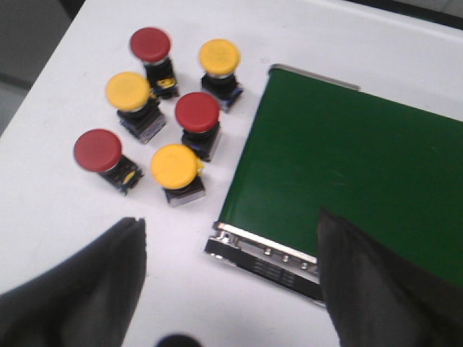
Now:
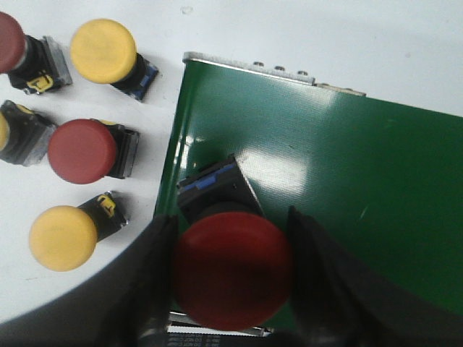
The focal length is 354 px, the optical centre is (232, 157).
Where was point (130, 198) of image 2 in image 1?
[207, 178]
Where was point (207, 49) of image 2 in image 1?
hidden
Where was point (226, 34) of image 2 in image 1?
hidden
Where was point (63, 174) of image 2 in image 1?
[183, 122]
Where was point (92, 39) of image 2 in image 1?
[215, 48]
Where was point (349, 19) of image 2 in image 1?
[380, 76]
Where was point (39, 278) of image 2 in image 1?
hidden
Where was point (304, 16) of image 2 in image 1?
[347, 71]
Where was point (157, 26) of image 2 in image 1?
[243, 68]
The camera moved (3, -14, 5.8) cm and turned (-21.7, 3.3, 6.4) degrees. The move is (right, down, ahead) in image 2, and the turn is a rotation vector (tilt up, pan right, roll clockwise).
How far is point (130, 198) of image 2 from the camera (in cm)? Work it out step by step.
In image 1: (207, 178)
Lens distortion: small
With the camera's turn undone = (207, 178) rotated by (21.7, -3.3, -6.4) degrees = (179, 44)
Disparity in y = 44 - 198 = -154 px
Pixels from centre = 44 - 157 = -113 px
Depth = (focal length * move down - pixels from centre * move ahead) / disparity = (354 * (-14) - (-113) * 5.8) / (-154) = (-4956 - (-655.4)) / (-154) = -4300.6 / (-154) = 27.9 cm
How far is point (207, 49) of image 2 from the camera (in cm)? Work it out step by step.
In image 1: hidden, so can't triangulate
Estimated depth ≈ 28.2 cm
